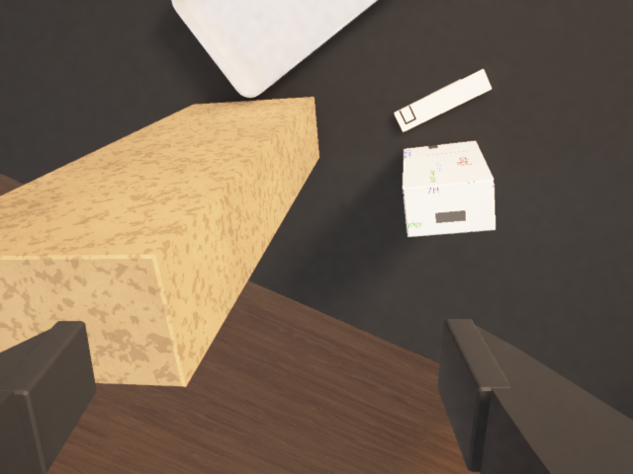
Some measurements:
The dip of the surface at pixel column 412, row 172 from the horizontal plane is 90 deg.
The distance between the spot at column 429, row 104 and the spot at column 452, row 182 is 8.7 centimeters.
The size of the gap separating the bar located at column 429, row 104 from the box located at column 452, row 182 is 1.3 centimeters.
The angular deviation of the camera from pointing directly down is 26 deg.
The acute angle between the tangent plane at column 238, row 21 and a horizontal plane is 0 deg.
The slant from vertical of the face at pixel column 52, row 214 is 0 deg.
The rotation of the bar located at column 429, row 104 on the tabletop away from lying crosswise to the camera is 29 deg.
